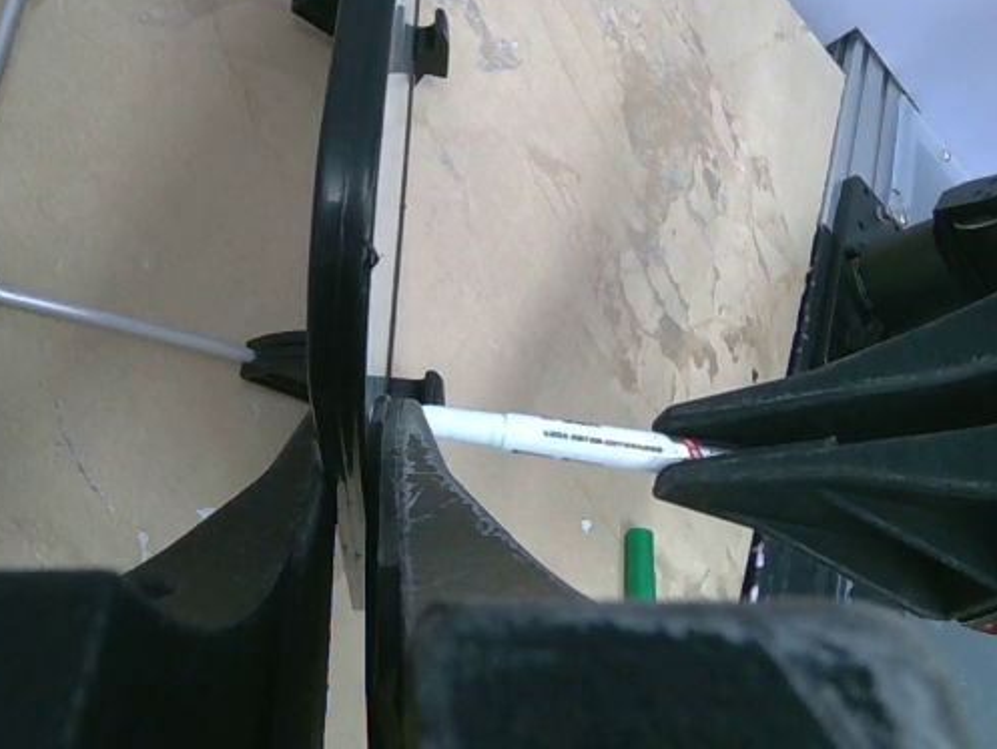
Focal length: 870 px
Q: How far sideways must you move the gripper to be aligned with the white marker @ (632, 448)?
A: Around 62 mm to the right.
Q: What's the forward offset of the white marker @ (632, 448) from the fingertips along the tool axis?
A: 33 mm or so.
